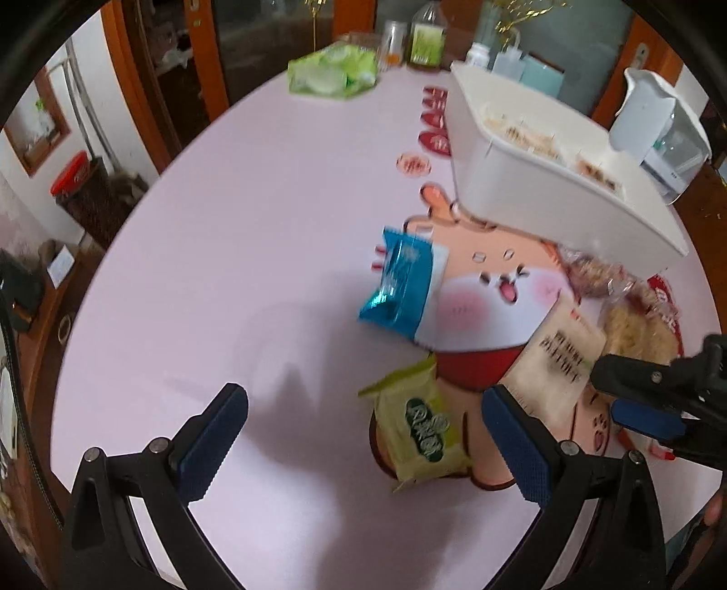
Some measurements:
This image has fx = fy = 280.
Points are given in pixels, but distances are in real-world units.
Question: how far is it the point at (387, 504) to the point at (249, 286)
Answer: The distance is about 16.6 centimeters.

Question: what is distance of the point at (249, 286) to the camera
Answer: Around 18.3 centimeters.

Question: Looking at this photo, what's the depth of the point at (273, 442)?
Answer: Its depth is about 14.2 centimeters.

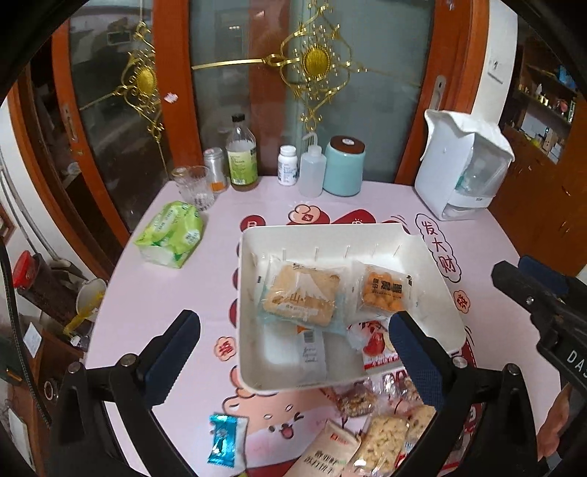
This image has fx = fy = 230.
Question: how far is it the point at (98, 241) to the point at (155, 305)
Answer: The distance is about 96.9 centimeters.

Question: what is distance of the point at (98, 241) to the camera
Answer: Around 88.0 centimeters.

Question: Looking at this photo, what's the depth of the point at (178, 105)?
Answer: Its depth is about 42.6 centimeters.

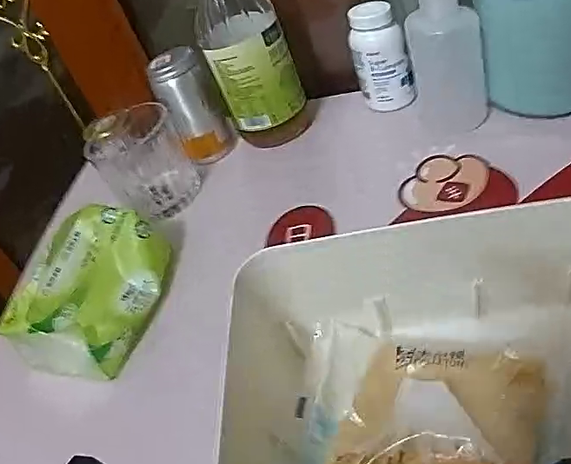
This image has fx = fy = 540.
Question: how far is it the point at (507, 96) to the point at (29, 65)
Answer: The distance is about 54.7 centimeters.

Question: what is distance of the point at (332, 274) to the camera
Answer: Around 29.0 centimeters.

Question: Looking at this photo, what's the depth of the point at (507, 96)?
Answer: Its depth is about 42.6 centimeters.

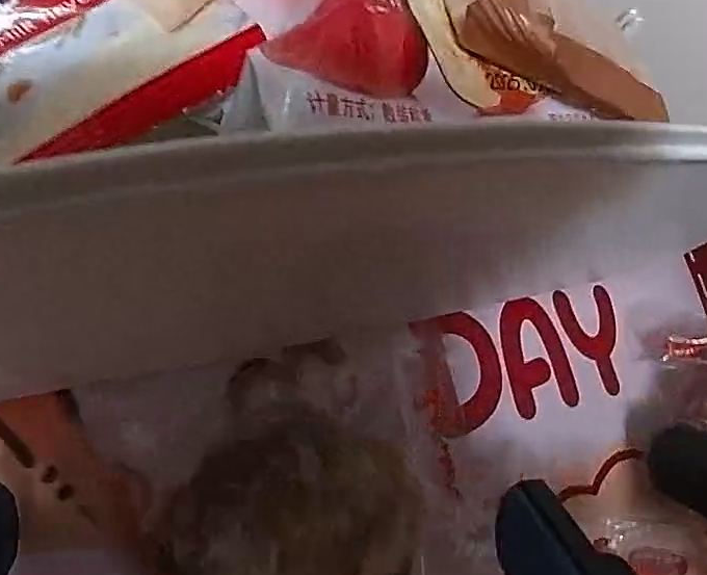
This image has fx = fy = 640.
Question: how far is it the point at (85, 59) to the point at (654, 279)
Answer: The distance is about 17.3 centimeters.

Question: what is distance of the point at (654, 279) to the camera
Answer: Around 19.1 centimeters.

Question: Looking at this photo, what's the depth of the point at (360, 10)?
Answer: Its depth is about 10.2 centimeters.

